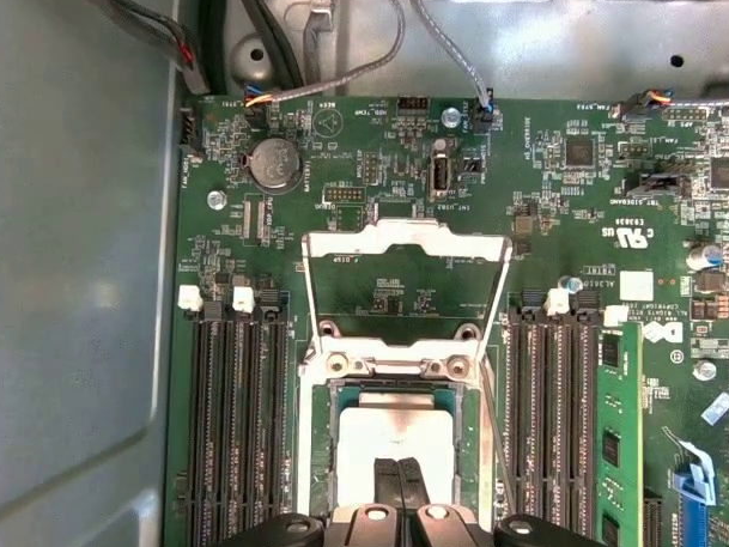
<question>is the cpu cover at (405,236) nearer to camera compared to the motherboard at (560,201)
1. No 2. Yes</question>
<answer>2</answer>
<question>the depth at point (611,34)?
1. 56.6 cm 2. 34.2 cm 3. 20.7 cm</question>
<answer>3</answer>
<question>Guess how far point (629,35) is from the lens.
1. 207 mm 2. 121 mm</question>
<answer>1</answer>
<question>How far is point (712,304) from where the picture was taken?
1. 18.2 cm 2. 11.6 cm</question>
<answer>1</answer>
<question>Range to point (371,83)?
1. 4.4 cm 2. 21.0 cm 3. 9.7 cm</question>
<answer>2</answer>
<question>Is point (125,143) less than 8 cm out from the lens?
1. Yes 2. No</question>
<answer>2</answer>
